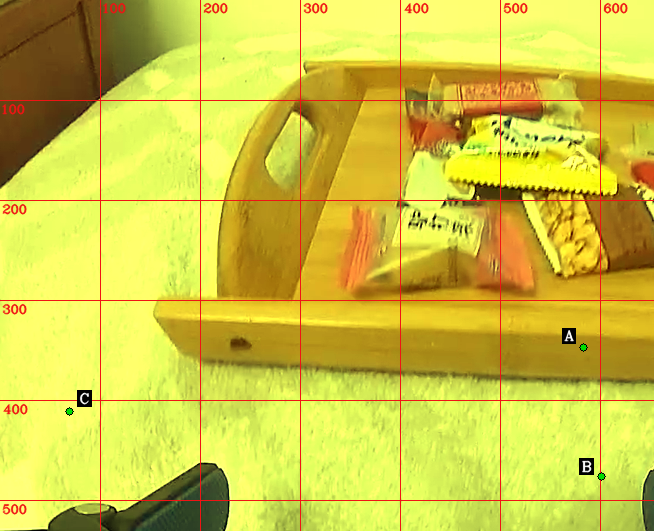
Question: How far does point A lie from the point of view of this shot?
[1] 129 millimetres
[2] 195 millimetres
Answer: [2]

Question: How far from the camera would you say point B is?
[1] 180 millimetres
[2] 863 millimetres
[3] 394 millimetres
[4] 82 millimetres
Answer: [1]

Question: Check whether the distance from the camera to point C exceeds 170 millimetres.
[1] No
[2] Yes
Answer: [2]

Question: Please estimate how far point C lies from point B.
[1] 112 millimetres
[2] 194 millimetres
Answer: [2]

